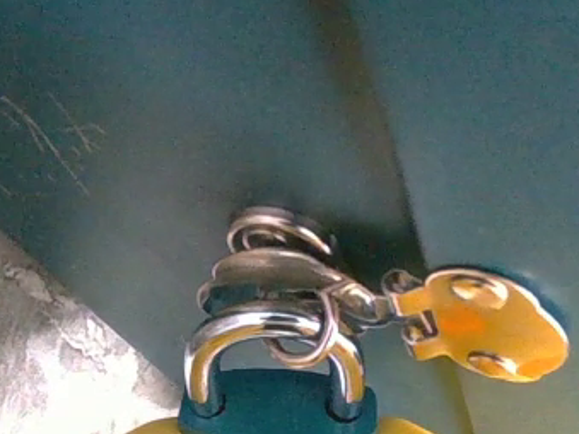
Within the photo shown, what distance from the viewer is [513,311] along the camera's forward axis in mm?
67

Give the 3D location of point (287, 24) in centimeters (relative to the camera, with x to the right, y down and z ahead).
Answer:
(0.0, -1.5, 5.1)

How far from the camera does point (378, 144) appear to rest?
0.06 meters

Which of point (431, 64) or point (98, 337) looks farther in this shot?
point (98, 337)

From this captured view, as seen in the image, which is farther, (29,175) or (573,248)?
(29,175)

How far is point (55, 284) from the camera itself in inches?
4.33

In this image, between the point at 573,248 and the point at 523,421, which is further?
the point at 523,421

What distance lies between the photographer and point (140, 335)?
119 mm

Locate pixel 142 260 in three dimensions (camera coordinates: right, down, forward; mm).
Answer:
(-21, 6, 93)

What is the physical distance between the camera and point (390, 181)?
0.06 metres

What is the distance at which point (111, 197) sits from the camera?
0.08m

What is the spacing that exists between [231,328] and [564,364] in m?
0.04

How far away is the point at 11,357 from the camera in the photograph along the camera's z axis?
0.10 metres

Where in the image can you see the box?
(139,7)

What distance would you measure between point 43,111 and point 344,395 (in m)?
0.05

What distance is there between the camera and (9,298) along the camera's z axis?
0.330 feet

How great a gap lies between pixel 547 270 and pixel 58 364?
0.273ft
